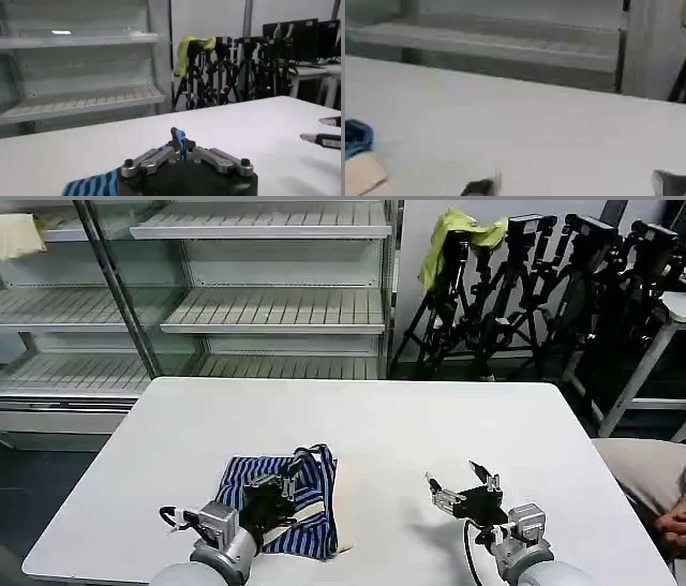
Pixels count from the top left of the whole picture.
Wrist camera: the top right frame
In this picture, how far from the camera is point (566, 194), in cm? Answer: 34.3 centimetres
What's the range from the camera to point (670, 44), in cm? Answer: 137.9 centimetres
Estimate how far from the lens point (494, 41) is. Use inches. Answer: 46.9 inches
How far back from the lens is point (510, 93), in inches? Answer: 23.2 inches
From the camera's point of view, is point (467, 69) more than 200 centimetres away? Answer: no
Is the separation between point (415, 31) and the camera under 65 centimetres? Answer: no
